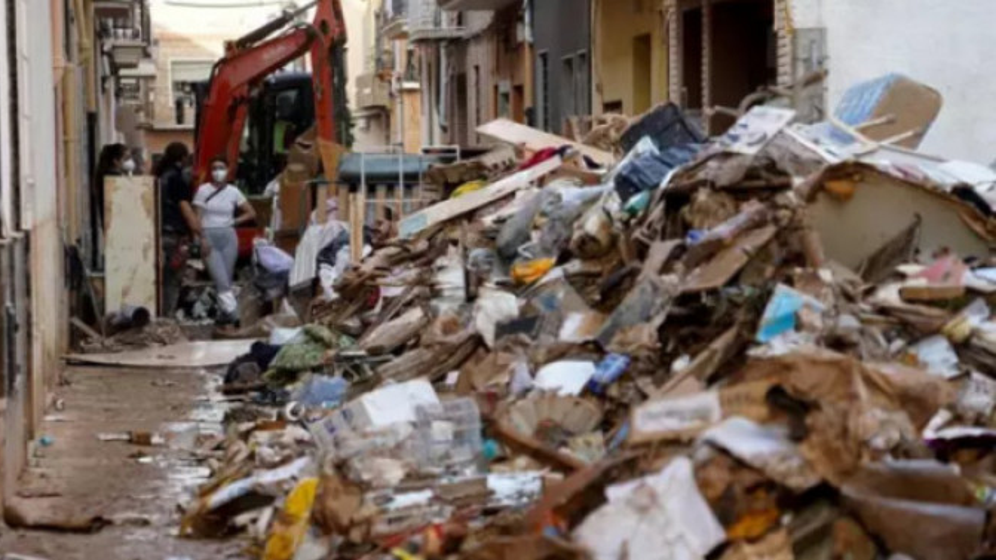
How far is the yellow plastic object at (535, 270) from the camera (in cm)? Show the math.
Endpoints: (510, 272), (555, 264)
Actual size ≈ 27.9 cm
Apparent size = √((555 − 510)² + (272 − 264)²) = 46 px
Focal length ≈ 2150 px
Depth = focal length × actual size / apparent size = 2150 × 27.9 / 46 = 1304.0 cm
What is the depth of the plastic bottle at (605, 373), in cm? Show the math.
Endpoints: (587, 390), (625, 354)
Actual size ≈ 24.4 cm
Apparent size = √((625 − 587)² + (390 − 354)²) = 52 px
Depth = focal length × actual size / apparent size = 2150 × 24.4 / 52 = 1008.8 cm
